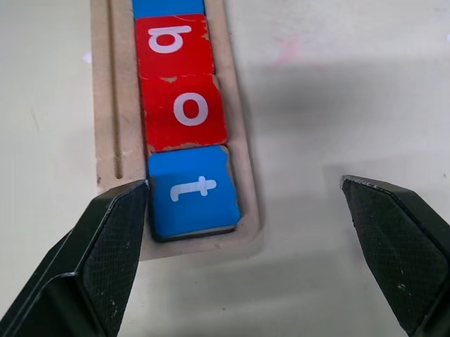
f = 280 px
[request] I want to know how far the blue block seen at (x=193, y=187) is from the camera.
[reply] roughly 10.7 centimeters
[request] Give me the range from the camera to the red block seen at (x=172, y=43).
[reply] roughly 12.1 centimeters
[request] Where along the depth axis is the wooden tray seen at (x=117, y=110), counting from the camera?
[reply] roughly 12.1 centimeters
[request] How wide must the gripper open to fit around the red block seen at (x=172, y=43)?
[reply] roughly 3.2 centimeters
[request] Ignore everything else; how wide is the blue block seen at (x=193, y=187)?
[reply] roughly 3.1 centimeters
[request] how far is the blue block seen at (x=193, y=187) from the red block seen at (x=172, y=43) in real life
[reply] roughly 6.5 centimeters
